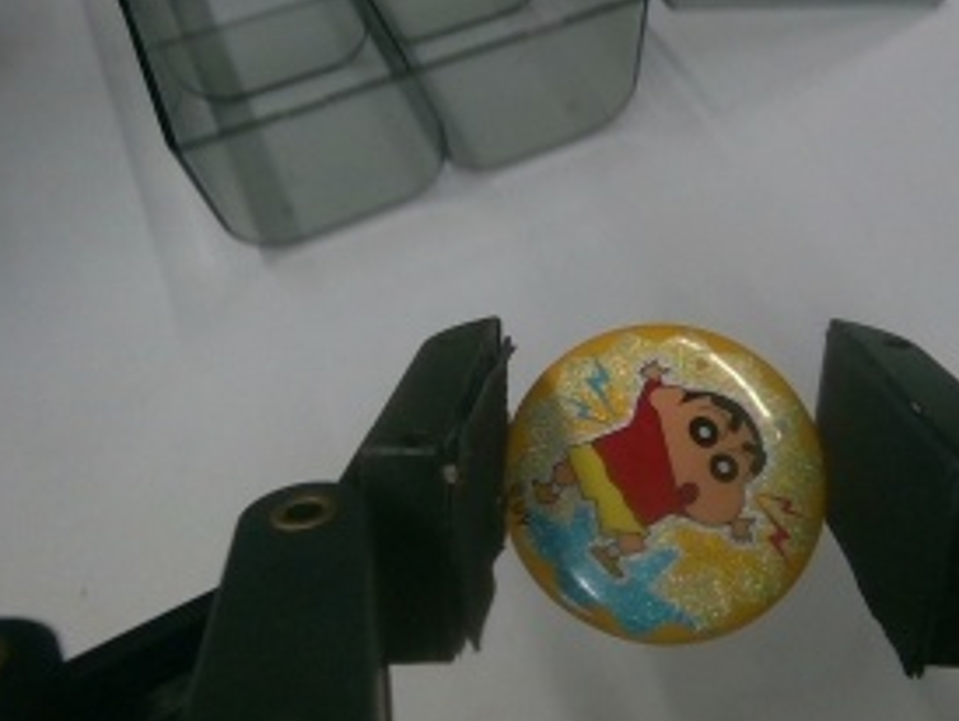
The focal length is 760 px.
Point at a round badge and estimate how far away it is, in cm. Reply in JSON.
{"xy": [663, 449], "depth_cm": 8.9}
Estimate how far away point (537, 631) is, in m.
0.165
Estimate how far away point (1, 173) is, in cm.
22.0
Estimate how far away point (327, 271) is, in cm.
20.7
